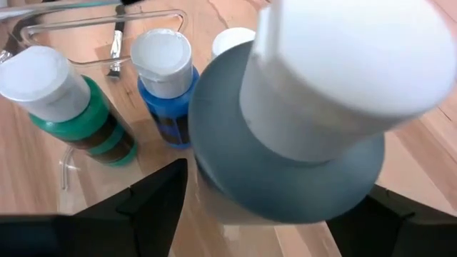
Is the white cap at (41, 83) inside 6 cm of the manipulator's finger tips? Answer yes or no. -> No
